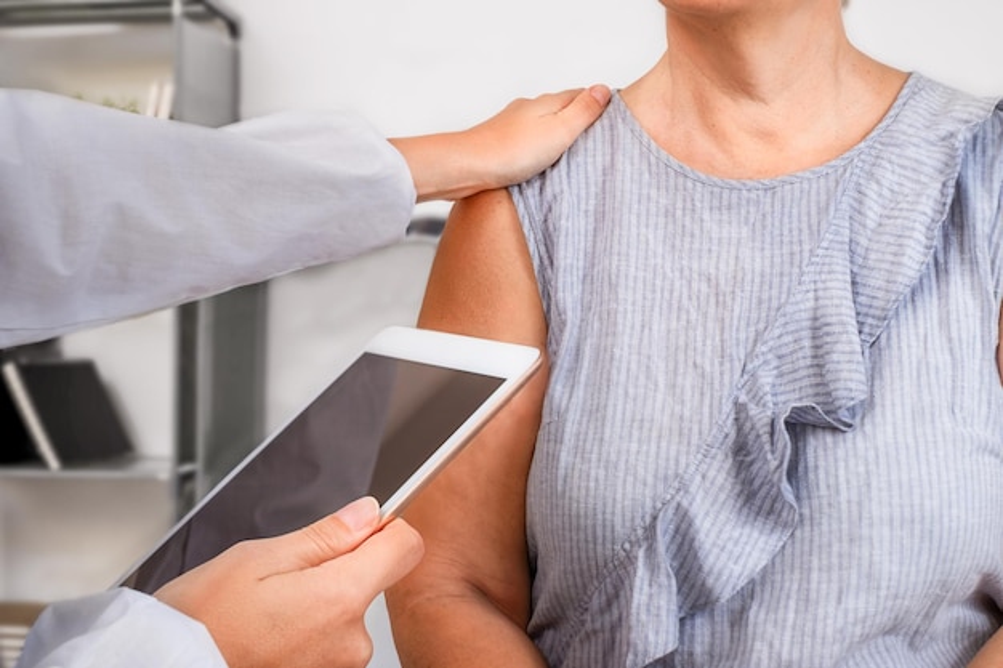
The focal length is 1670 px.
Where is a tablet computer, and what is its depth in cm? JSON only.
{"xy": [351, 442], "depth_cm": 78.6}
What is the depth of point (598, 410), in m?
0.89
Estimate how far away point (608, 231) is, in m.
0.93
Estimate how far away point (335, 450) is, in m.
0.78
